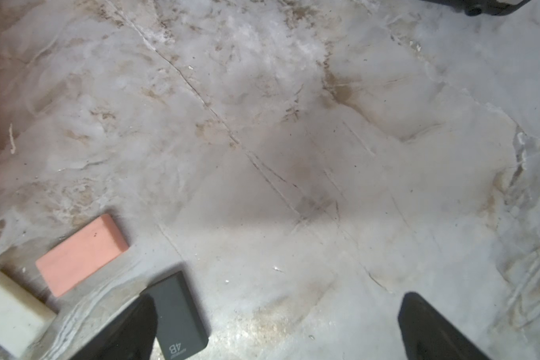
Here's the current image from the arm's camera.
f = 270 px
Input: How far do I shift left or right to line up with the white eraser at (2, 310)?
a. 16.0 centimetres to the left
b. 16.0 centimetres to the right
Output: a.
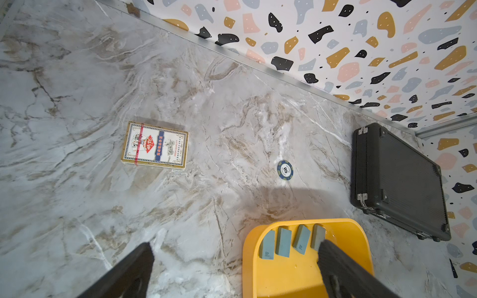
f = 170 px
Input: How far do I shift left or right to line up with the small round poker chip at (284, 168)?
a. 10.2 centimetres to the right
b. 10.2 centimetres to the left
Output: a.
